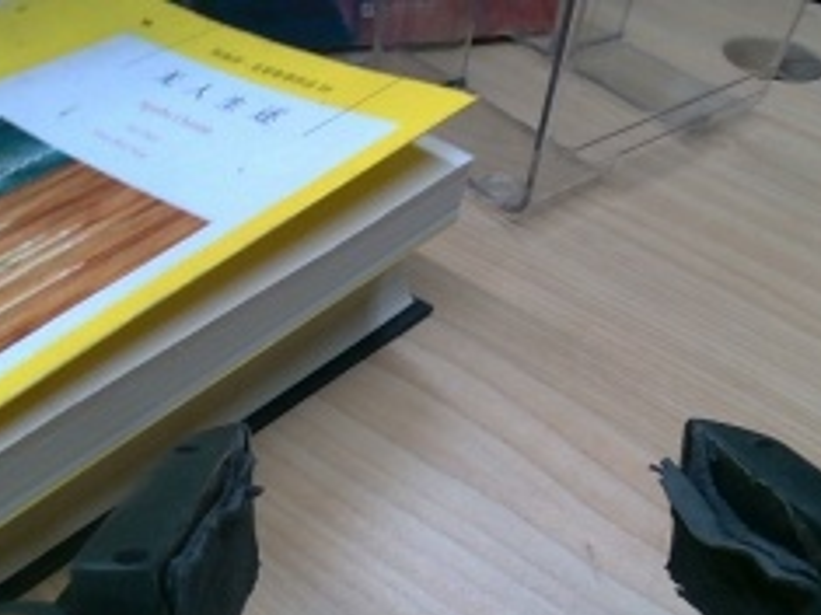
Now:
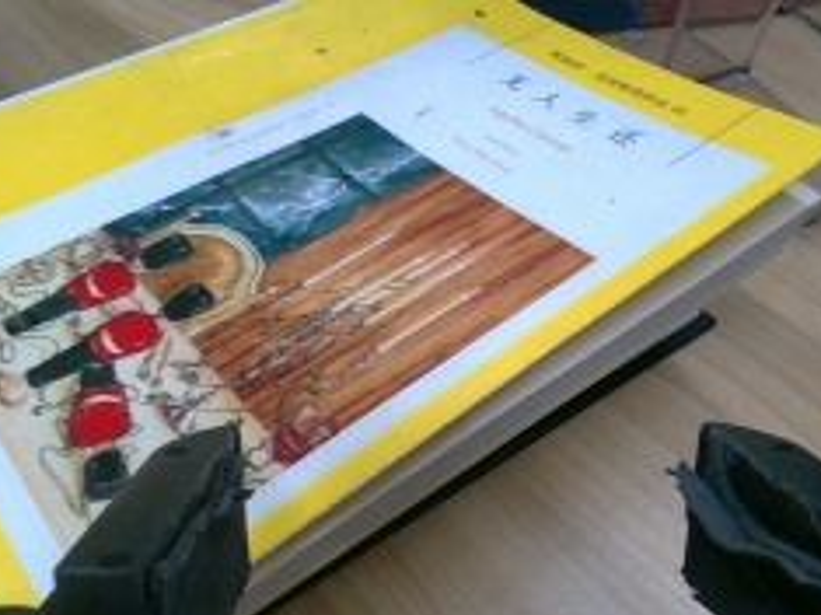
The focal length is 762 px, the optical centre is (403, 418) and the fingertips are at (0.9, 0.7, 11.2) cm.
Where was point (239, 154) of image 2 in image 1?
out of view
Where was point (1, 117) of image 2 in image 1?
out of view
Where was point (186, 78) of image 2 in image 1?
out of view
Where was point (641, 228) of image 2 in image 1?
[262, 191]
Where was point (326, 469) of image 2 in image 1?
out of view
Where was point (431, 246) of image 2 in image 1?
[43, 230]
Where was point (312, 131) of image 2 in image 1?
out of view
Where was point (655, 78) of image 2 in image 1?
[309, 64]
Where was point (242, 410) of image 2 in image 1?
out of view
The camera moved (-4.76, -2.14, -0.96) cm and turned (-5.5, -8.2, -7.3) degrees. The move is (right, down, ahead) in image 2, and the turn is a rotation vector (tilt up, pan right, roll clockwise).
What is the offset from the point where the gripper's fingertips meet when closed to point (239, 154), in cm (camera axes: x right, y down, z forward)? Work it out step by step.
In image 1: out of view, so can't triangulate
Depth by eye ≈ 17.8 cm
Right of the camera = (x - centre x) × depth / focal length = (239 - 403) × 17.8 / 762 = -3.8 cm
Down from the camera = (y - centre y) × depth / focal length = (154 - 418) × 17.8 / 762 = -6.2 cm
From the fingertips = (right, down, depth) - fingertips = (-3.8, -6.2, 17.8) - (0.9, 0.7, 11.2) = (-4.7, -6.9, 6.6) cm
Between the fingers? no
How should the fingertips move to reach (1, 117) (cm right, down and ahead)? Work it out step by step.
In image 1: out of view, so can't triangulate
Depth by eye ≈ 18.5 cm
Right of the camera ≈ -9.9 cm
Down from the camera ≈ -7.4 cm
From the fingertips = (right, down, depth) - fingertips = (-9.9, -7.4, 18.5) - (0.9, 0.7, 11.2) = (-10.8, -8.1, 7.3) cm
Between the fingers? no
